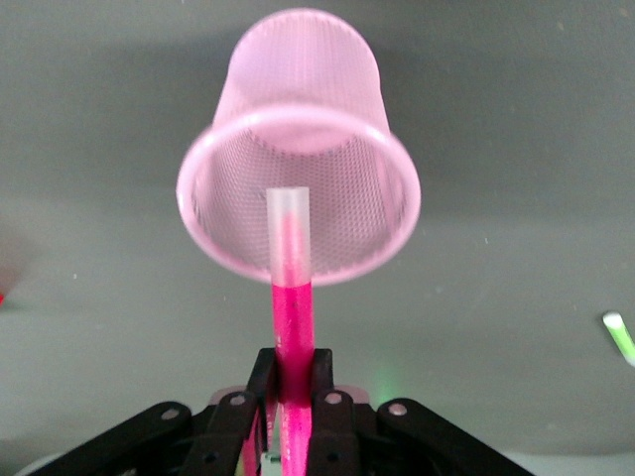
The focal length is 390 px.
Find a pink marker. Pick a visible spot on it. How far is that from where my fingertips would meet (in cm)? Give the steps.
Where the fingertips would meet: at (296, 387), depth ≈ 16.4 cm
Pink marker: at (288, 203), depth ≈ 13.3 cm
Forward = object depth - fingertip depth = 13.3 - 16.4 = -3.1 cm
Right of the fingertips ≈ -0.1 cm
Down from the fingertips ≈ -7.6 cm
Distance = sqrt(forward^2 + right^2 + down^2) = sqrt((-3.1)^2 + (-0.1)^2 + (-7.6)^2) = 8.2 cm
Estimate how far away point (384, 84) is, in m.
0.209
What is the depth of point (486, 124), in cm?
22.8
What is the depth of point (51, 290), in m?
0.346
